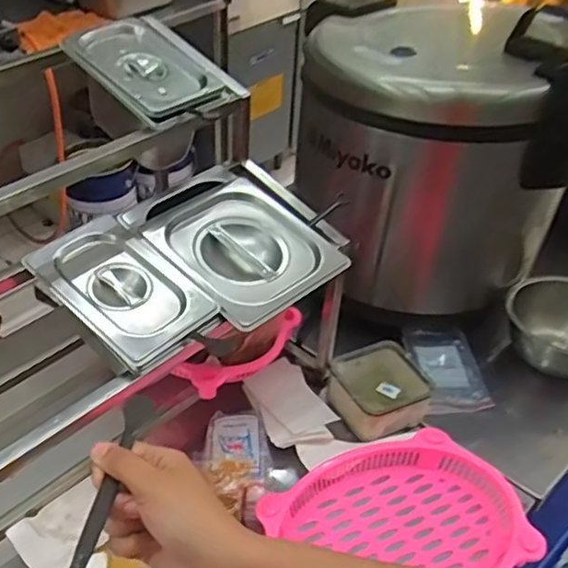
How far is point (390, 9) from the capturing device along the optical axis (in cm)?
108.0

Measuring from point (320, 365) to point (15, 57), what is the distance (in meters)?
1.541

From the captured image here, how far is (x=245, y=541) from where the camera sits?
0.359 meters

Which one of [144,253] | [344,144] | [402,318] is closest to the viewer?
[144,253]

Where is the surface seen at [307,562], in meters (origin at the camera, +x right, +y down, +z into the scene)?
(0.015, 0.166, 0.362)

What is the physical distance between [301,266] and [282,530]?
11.35 inches

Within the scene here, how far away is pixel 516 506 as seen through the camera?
714 mm

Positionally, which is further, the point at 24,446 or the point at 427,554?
the point at 427,554

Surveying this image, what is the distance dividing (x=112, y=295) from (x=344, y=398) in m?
0.341

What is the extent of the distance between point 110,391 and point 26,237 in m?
2.280

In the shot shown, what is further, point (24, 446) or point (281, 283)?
point (281, 283)

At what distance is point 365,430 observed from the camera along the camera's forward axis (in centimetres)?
80.2

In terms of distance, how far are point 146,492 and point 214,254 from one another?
0.388 metres

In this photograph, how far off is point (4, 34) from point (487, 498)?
177.5 cm

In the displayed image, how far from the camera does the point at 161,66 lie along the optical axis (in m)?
0.744

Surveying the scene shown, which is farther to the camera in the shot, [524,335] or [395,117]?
[524,335]

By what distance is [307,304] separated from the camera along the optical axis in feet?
3.032

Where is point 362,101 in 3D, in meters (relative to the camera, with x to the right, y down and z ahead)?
(0.092, -0.218, 0.830)

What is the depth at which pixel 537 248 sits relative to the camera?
3.570 ft

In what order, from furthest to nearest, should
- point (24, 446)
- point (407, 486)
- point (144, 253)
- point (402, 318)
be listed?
point (402, 318) → point (407, 486) → point (144, 253) → point (24, 446)

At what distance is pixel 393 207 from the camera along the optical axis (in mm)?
894

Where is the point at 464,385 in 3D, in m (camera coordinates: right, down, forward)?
(0.246, 0.143, 0.899)

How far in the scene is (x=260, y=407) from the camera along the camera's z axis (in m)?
0.808
